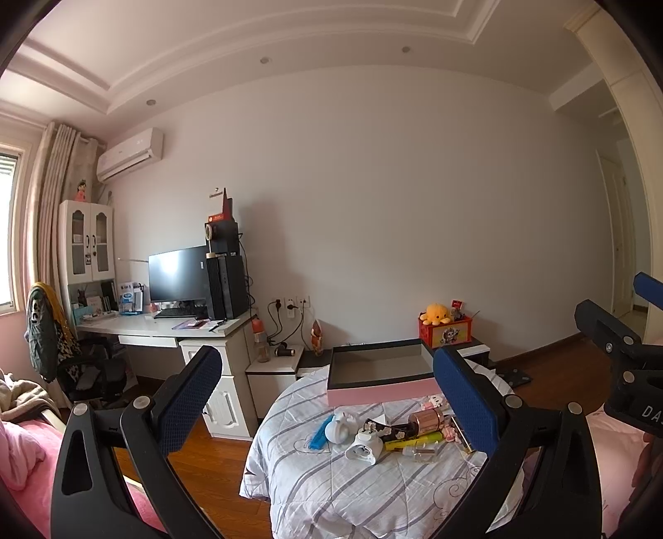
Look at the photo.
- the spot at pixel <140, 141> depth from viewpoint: 60.6 inches
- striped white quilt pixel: <332, 489>
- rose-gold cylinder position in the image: <426, 418>
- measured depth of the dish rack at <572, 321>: no dish rack visible
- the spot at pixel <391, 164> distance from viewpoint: 63.7 inches
